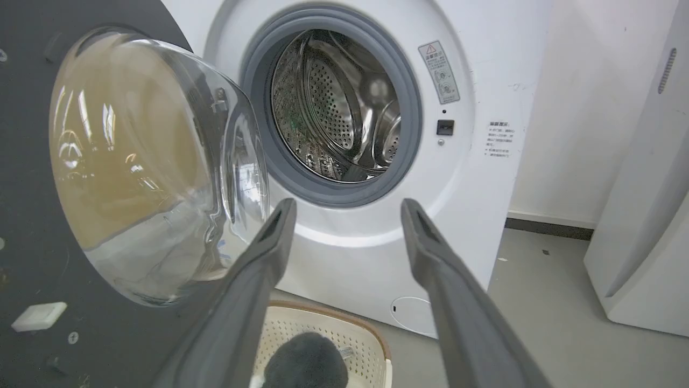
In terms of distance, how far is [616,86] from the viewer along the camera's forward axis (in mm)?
617

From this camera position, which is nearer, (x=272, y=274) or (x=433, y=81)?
(x=272, y=274)

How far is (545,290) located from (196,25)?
0.975 metres

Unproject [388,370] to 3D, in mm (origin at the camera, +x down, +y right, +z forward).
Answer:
(266, 67, 387)

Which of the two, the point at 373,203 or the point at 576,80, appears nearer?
the point at 373,203

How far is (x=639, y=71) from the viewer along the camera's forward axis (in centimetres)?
58.7

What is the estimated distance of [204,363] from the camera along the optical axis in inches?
2.08

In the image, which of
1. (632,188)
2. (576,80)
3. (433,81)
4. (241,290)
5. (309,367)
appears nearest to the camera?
(241,290)

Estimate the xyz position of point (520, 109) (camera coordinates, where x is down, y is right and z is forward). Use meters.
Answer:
(-0.097, 0.211, 0.313)

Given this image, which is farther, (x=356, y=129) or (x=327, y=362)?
(x=356, y=129)

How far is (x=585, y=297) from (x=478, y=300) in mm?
849

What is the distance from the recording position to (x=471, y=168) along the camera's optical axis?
367 mm

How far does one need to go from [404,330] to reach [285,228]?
0.623m

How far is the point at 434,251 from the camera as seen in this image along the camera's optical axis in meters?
0.083

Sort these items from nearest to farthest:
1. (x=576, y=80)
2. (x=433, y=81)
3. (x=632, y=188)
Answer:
(x=433, y=81) < (x=632, y=188) < (x=576, y=80)

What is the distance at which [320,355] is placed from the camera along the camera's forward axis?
1.487 feet

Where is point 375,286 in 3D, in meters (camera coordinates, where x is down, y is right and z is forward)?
(0.199, 0.067, 0.551)

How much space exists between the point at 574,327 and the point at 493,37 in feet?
2.182

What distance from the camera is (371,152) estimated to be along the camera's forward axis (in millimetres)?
844

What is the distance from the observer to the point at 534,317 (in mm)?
613

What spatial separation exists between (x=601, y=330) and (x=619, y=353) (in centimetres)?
5.7

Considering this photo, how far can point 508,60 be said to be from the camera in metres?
0.296

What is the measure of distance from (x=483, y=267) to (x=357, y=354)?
27.8cm
